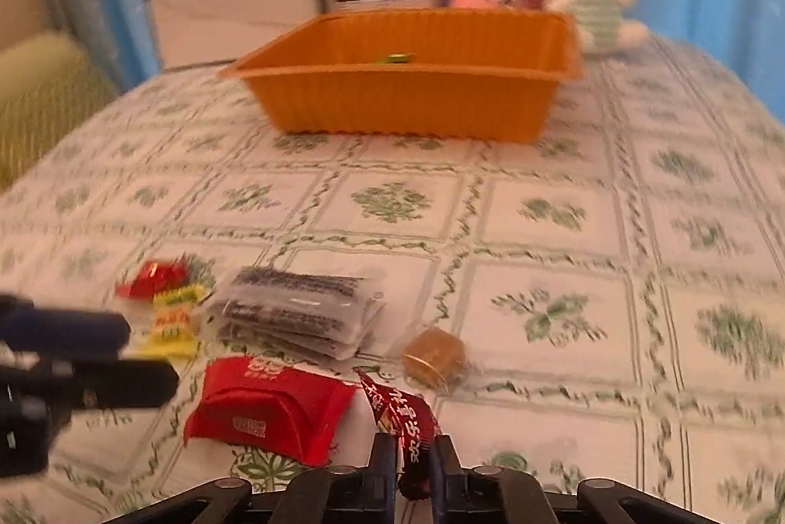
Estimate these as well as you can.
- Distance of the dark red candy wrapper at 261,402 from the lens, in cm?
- 18.2 cm
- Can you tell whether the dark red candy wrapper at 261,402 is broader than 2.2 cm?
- yes
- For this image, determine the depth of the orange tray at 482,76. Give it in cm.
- 31.3 cm
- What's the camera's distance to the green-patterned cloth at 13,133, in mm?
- 925 mm
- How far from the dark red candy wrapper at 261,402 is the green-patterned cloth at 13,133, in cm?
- 129.2 cm
